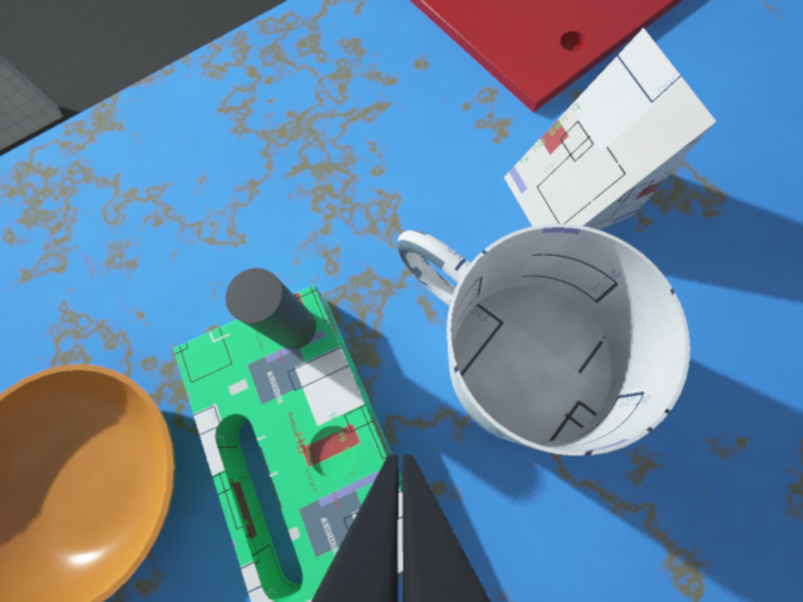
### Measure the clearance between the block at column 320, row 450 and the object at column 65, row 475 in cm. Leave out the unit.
1.3

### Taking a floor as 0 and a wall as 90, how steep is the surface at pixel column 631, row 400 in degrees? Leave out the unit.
88

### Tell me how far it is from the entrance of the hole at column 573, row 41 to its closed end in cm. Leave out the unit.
0.6

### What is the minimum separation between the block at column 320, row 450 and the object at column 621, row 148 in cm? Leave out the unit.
12.5

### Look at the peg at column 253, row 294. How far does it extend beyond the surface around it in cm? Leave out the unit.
5.5

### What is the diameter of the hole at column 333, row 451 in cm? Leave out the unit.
2.3

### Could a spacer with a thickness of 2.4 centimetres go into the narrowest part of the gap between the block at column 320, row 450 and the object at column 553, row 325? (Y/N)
Y

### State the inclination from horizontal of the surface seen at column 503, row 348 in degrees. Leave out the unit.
0

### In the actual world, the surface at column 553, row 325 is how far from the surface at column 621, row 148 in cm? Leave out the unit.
9.1

